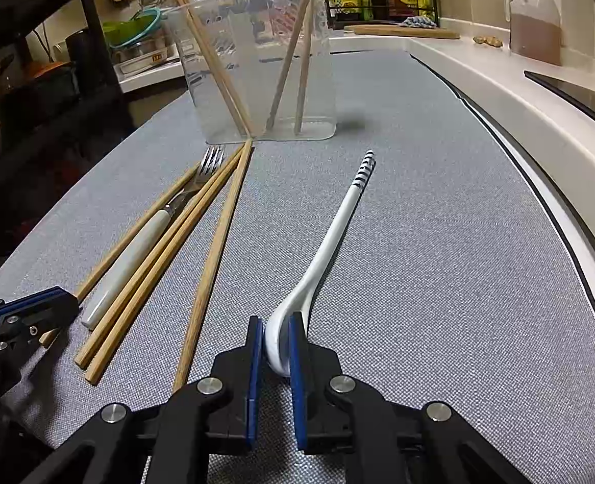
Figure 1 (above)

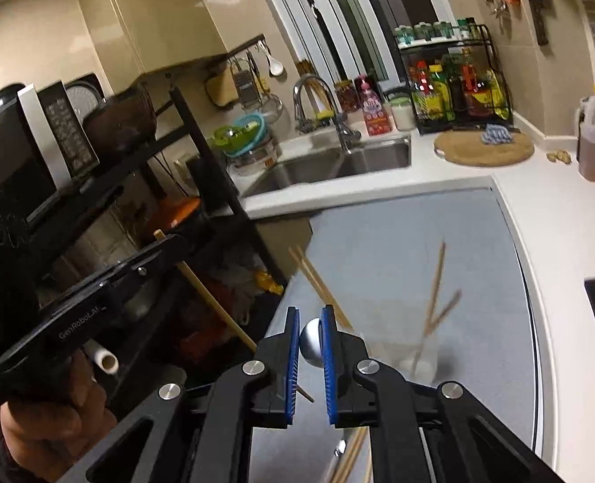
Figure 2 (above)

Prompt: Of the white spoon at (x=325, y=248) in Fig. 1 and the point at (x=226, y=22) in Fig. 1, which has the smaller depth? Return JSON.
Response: {"answer": "white spoon at (x=325, y=248) in Fig. 1"}

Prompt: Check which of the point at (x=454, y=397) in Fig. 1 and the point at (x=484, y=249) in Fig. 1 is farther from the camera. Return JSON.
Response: {"answer": "point at (x=484, y=249) in Fig. 1"}

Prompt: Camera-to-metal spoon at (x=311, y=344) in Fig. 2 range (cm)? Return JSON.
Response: {"answer_cm": 11.5}

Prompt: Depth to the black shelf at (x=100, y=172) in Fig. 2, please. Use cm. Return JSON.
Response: {"answer_cm": 54.4}

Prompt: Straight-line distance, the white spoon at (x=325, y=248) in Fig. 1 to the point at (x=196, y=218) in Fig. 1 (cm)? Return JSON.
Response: {"answer_cm": 9.5}

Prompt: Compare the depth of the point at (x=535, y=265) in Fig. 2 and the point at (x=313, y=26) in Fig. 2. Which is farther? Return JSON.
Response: {"answer": "point at (x=313, y=26) in Fig. 2"}

